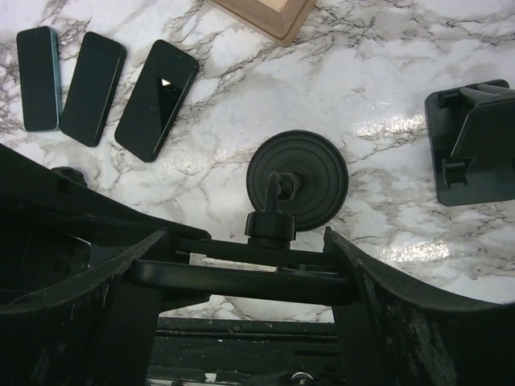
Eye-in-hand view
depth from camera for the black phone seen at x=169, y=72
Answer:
39.2 centimeters
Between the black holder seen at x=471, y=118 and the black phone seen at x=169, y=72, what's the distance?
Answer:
32.9 centimeters
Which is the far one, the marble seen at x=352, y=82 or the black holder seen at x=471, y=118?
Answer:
the marble
